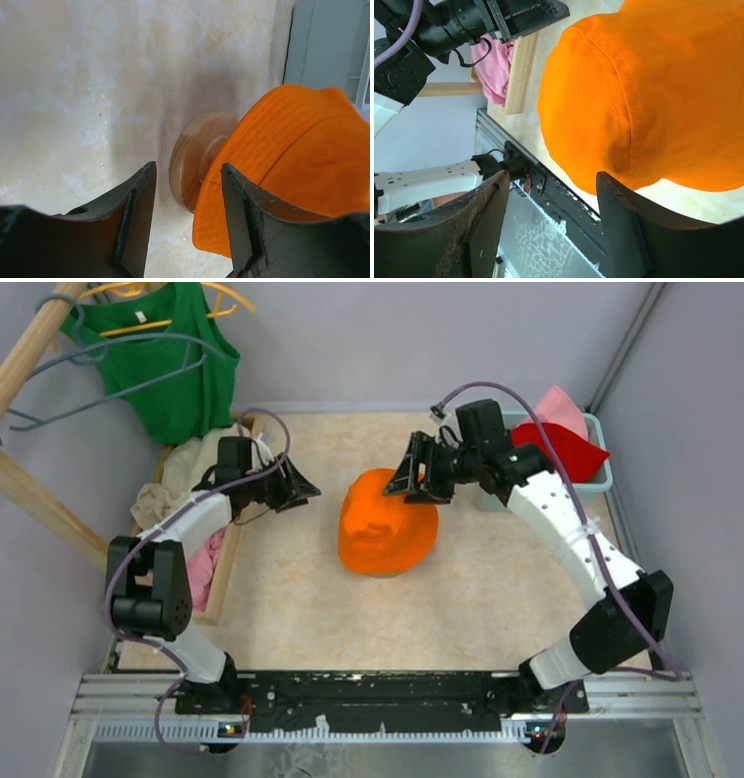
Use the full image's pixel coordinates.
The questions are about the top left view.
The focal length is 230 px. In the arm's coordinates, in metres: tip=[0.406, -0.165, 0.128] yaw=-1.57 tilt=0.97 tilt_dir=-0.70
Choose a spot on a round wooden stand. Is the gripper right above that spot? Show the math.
Round wooden stand: pixel (196, 159)
Spot straight below the gripper: (116, 144)
Error right in the picture: about 0.100 m
Error up in the picture: about -0.033 m
Picture right, in the arm's axes = (cos(yaw), sin(yaw)) = (cos(-1.57), sin(-1.57)) = (0.001, -1.000)
Picture up, in the arm's axes = (-sin(yaw), cos(yaw)) = (1.000, 0.001)
Move = error right * picture right + error up * picture up = 0.100 * (0.001, -1.000) + (-0.033) * (1.000, 0.001) = (-0.033, -0.100) m
Target = tip + move = (0.406, -0.165) + (-0.033, -0.100) = (0.373, -0.265) m
Distance to move = sqrt((-0.033)^2 + (-0.100)^2) = 0.105 m
Lined up (within 0.02 m)? 0.105 >= 0.02, so no
